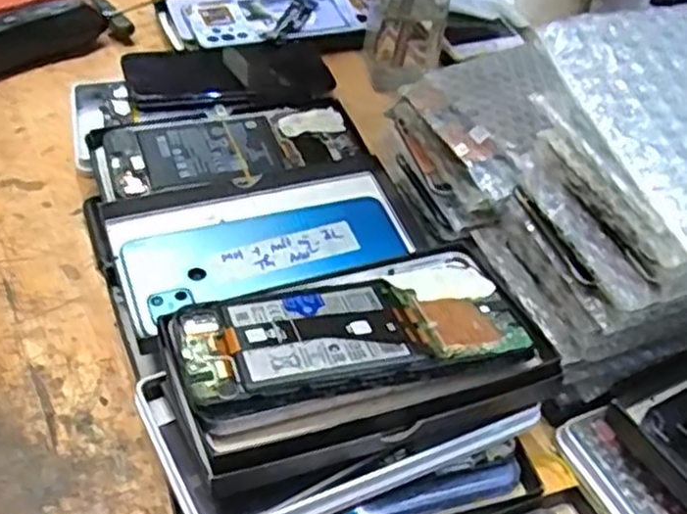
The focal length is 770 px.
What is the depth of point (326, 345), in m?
0.361
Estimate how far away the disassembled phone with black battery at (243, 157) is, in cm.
50.9
